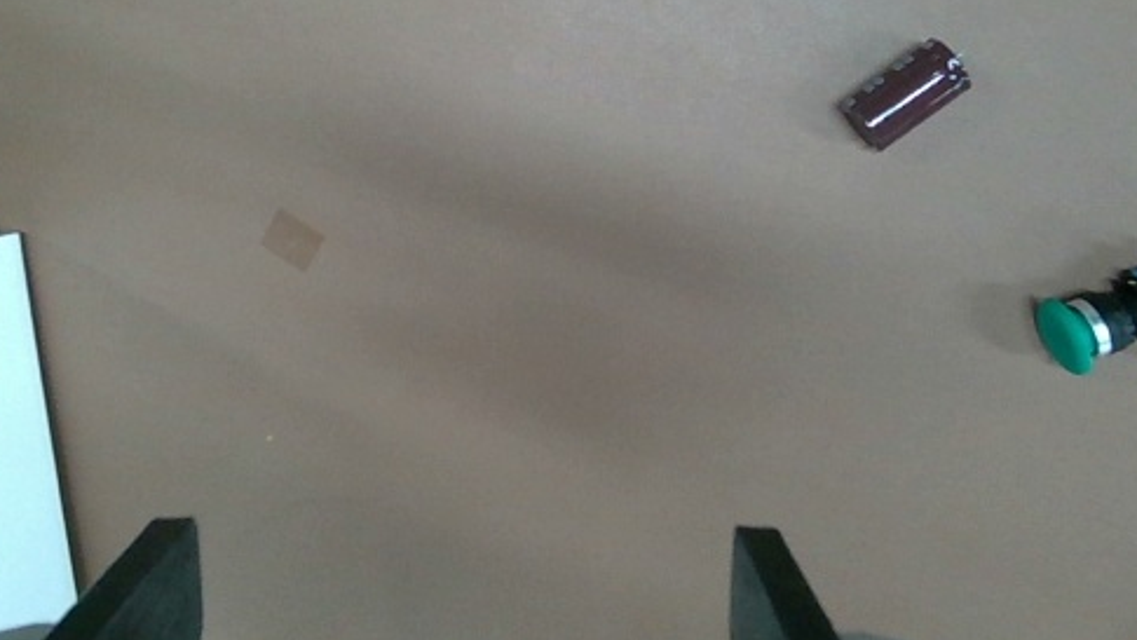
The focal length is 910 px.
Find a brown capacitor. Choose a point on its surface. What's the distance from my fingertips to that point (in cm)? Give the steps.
Where the fingertips would meet: pixel (473, 545), depth ≈ 16.4 cm
Brown capacitor: pixel (927, 80), depth ≈ 41.5 cm
Ahead = object depth - fingertip depth = 41.5 - 16.4 = 25.1 cm
Right of the fingertips ≈ 19.2 cm
Down from the fingertips ≈ -12.1 cm
Distance = sqrt(ahead^2 + right^2 + down^2) = sqrt(25.1^2 + 19.2^2 + (-12.1)^2) = 33.8 cm
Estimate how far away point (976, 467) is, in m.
0.47
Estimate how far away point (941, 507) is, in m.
0.47
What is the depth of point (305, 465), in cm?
51.2
